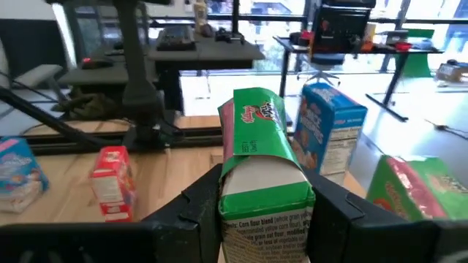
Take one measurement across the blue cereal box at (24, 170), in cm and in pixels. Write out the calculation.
True span ≈ 13.1 cm
Edge pixels: (24, 139), (24, 208)
Apparent span = 208 - 139 = 69 px
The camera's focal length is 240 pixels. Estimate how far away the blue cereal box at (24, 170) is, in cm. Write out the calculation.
Depth = focal length * true span / apparent span = 240 * 13.1 / 69 = 45.6 cm
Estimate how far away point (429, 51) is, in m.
2.284
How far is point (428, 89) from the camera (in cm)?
357.3
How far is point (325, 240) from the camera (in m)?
0.070
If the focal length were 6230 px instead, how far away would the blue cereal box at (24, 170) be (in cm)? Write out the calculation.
Depth = focal length * true span / apparent span = 6230 * 13.1 / 69 = 1182.8 cm
